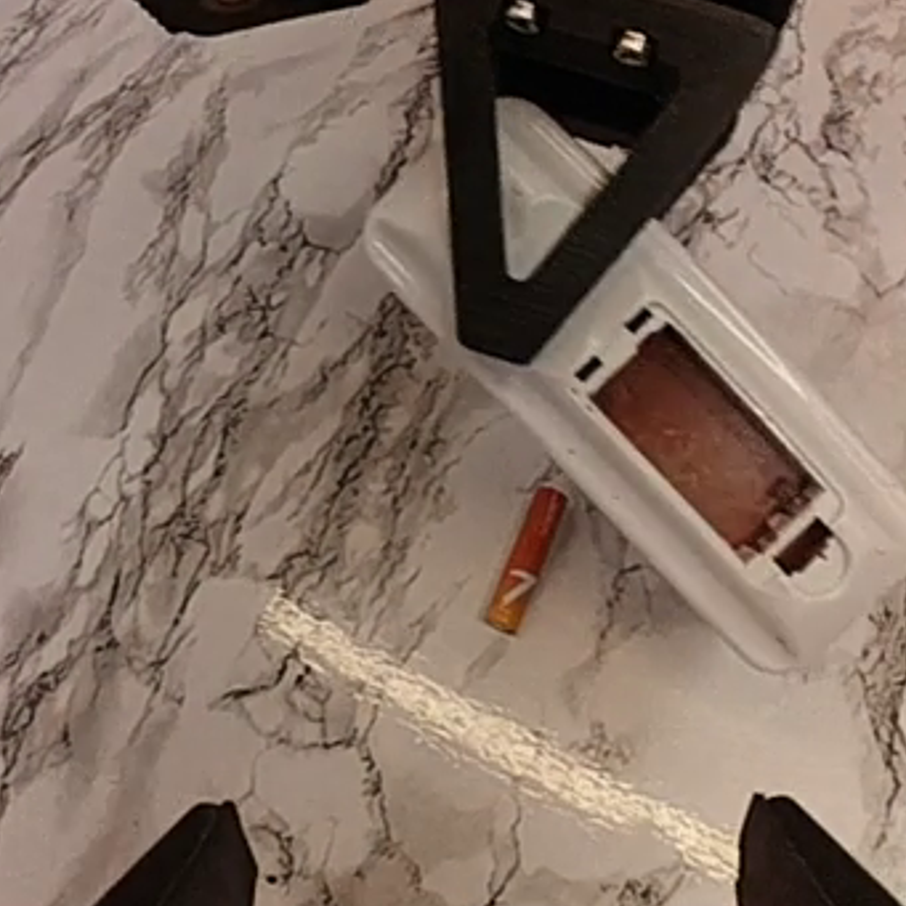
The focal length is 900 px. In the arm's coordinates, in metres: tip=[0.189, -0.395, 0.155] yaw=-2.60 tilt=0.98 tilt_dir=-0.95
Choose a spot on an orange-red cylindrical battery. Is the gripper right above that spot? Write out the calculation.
Orange-red cylindrical battery: pixel (524, 567)
Spot straight below the gripper: (571, 871)
Error right in the image ≈ -0.009 m
Error up in the image ≈ 0.085 m
Image right, in the arm's axes = (cos(yaw), sin(yaw)) = (cos(-2.60), sin(-2.60)) = (-0.857, -0.516)
Image up, in the arm's axes = (-sin(yaw), cos(yaw)) = (0.516, -0.857)
Move = error right × image right + error up × image up = -0.009 × (-0.857, -0.516) + 0.085 × (0.516, -0.857) = (0.052, -0.068) m
Goal = tip + move = (0.189, -0.395) + (0.052, -0.068) = (0.241, -0.463) m
Length of the move = √(0.052² + (-0.068)²) = 0.086 m
Lined up (within 0.02 m)? 0.086 ≥ 0.02, so no
